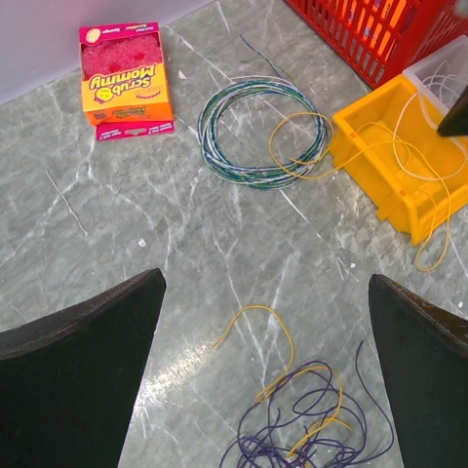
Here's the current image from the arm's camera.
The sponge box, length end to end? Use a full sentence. The object referred to as the sponge box is roughly 0.152 m long.
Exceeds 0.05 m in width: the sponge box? yes
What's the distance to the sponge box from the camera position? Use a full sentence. Relative to the camera, the sponge box sits at a depth of 0.488 m.
